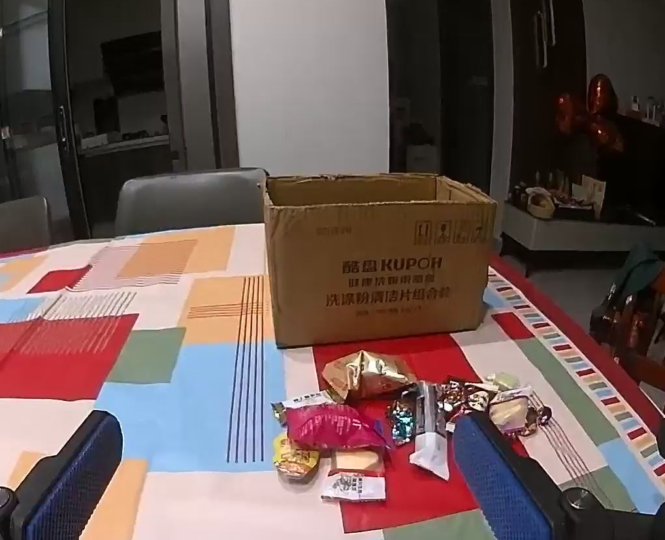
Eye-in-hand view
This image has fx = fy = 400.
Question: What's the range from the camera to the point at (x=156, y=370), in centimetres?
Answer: The camera sees the point at (x=156, y=370) at a depth of 37.1 cm.

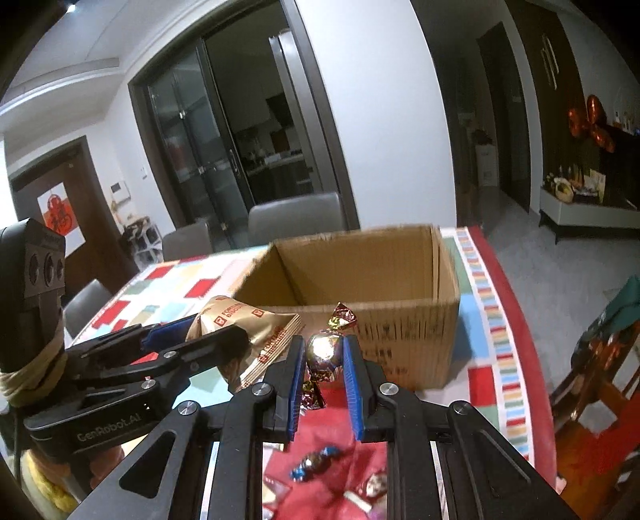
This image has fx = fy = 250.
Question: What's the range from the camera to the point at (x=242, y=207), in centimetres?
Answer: The camera sees the point at (x=242, y=207) at a depth of 175.8 cm.

